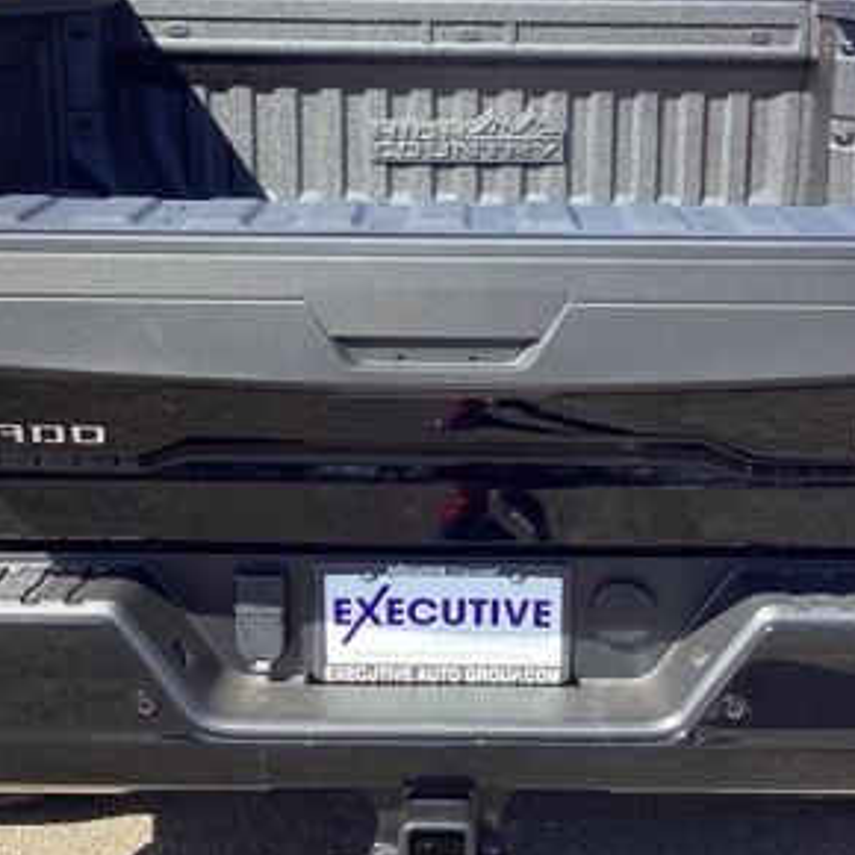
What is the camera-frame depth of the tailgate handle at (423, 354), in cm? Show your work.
Opposite edges: (339, 352), (533, 352)
Real size across the line of sight ≈ 26.6 cm
Size in pixels = 533 - 339 = 194 px
Focal length ≈ 1600 px
Distance = focal length × real size / size in pixels = 1600 × 26.6 / 194 = 219.4 cm
